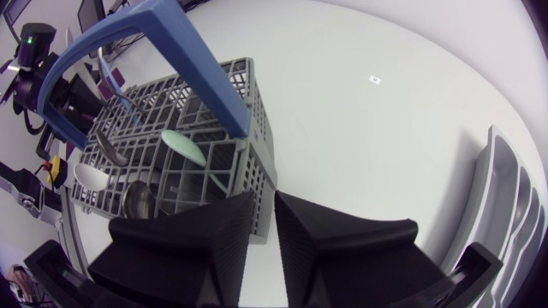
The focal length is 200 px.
Q1. Check: the spot at pixel (x=264, y=61) nearer than 20 centimetres to camera? (Y/N)
A1. N.

Q2. What distance is the spot at pixel (x=423, y=162) from the camera at in cm?
A2. Approx. 19.0 centimetres.

Q3. Does the spot at pixel (x=297, y=182) sit beyond the 30 centimetres mark from the camera? (Y/N)
A3. N.

Q4. Which of these is closer to the viewer: the spot at pixel (x=368, y=212) or the spot at pixel (x=338, y=137)?
A4. The spot at pixel (x=368, y=212).

Q5. How far are the spot at pixel (x=338, y=137) and the spot at pixel (x=305, y=93) from each other in cm?
A5. Approx. 8.8 centimetres.

